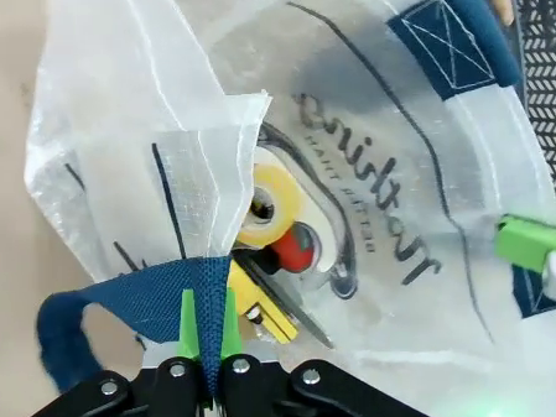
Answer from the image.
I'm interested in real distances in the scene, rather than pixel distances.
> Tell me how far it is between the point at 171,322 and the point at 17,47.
0.261 m
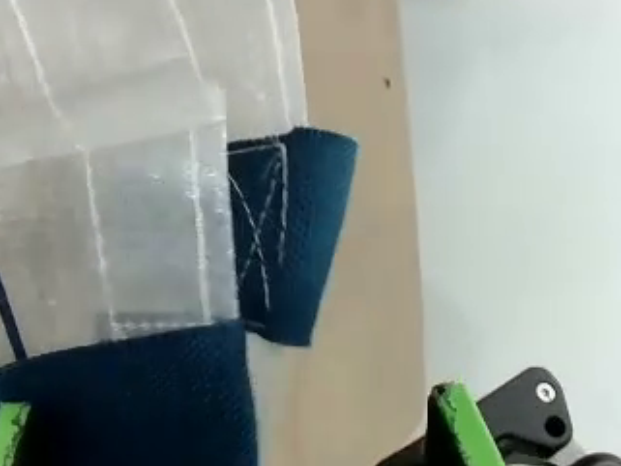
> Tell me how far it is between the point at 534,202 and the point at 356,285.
0.795 m
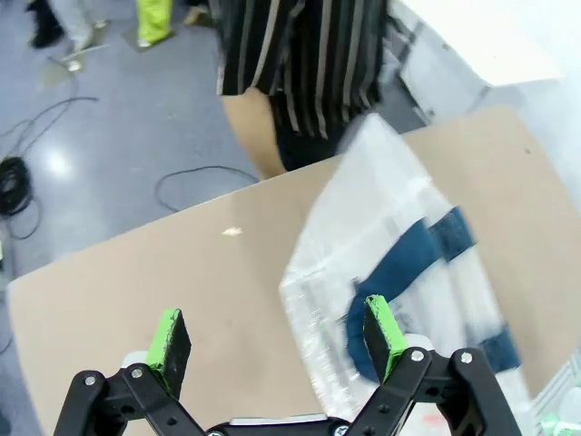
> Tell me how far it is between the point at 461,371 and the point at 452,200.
0.555 m
